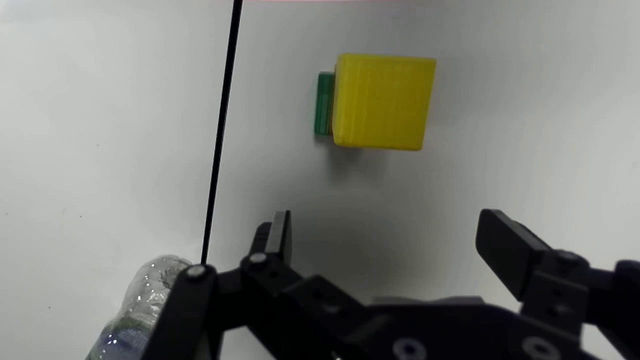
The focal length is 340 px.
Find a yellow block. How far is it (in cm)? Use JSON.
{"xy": [383, 102], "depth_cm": 18.1}
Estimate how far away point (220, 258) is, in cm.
39.5
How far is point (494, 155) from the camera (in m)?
0.34
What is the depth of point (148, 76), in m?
0.33
